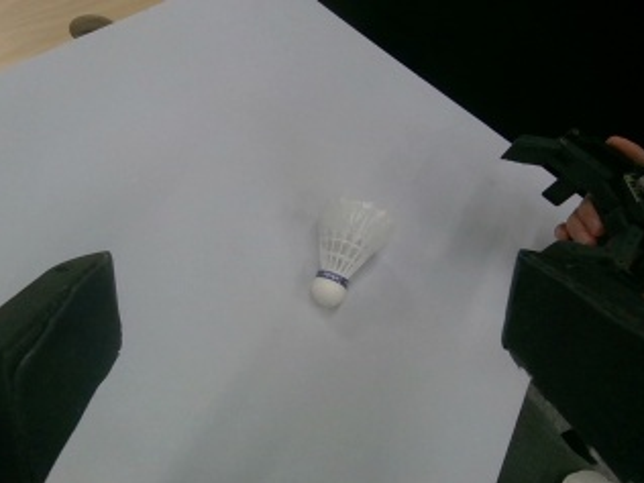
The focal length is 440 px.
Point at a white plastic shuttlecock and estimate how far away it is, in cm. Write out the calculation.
Position in the image: (355, 227)
Opposite edges: (313, 281), (371, 205)
Apparent size = √((371 − 313)² + (281 − 205)²) = 96 px
Physical size ≈ 7.2 cm
Depth = focal length × physical size / apparent size = 440 × 7.2 / 96 = 33.0 cm
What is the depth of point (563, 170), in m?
0.359
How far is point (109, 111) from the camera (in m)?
0.369
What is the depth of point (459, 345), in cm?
36.2
